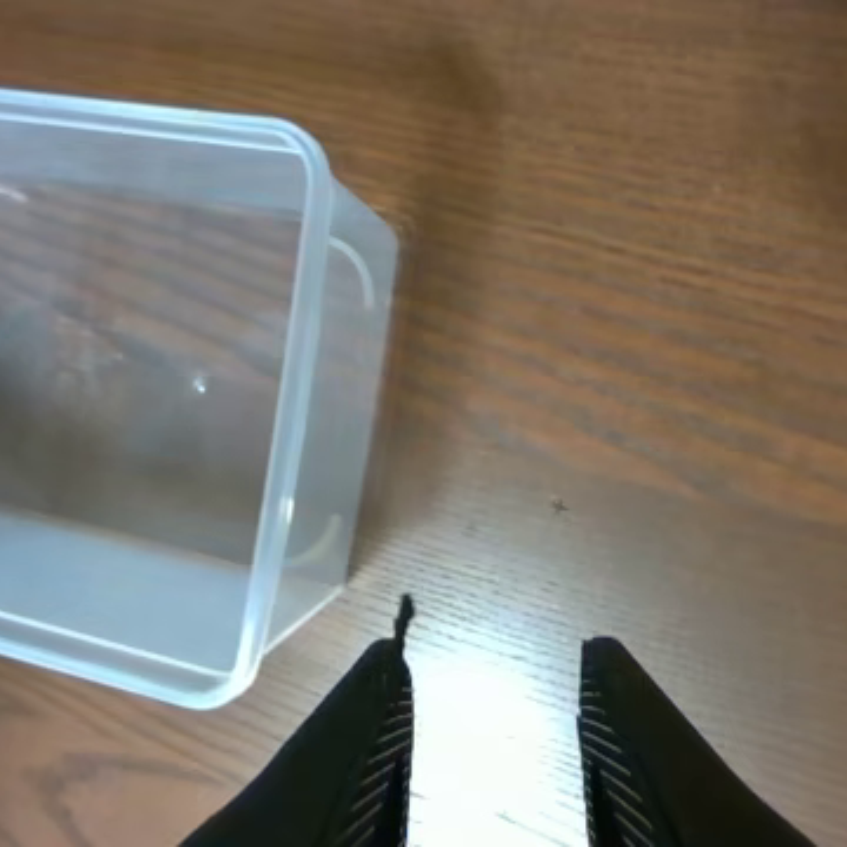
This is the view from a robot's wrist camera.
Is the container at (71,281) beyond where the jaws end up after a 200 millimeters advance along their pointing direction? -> Yes
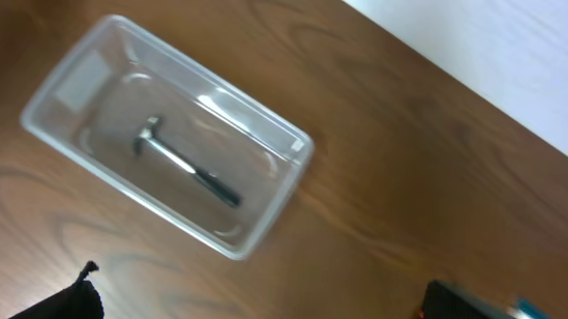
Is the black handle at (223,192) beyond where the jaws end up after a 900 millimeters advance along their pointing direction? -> No
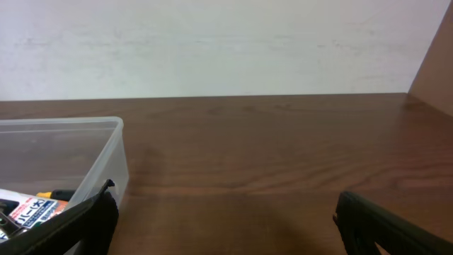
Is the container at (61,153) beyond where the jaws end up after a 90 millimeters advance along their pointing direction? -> Yes
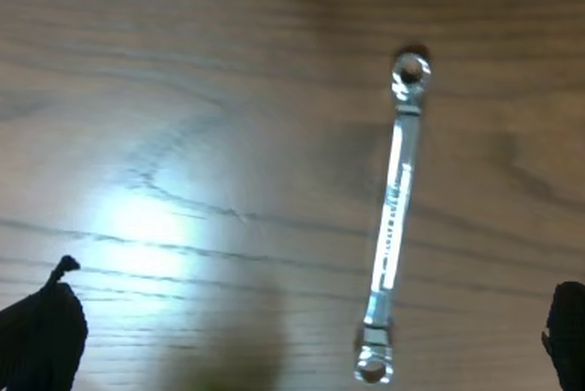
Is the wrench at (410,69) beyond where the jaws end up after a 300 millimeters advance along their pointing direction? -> No
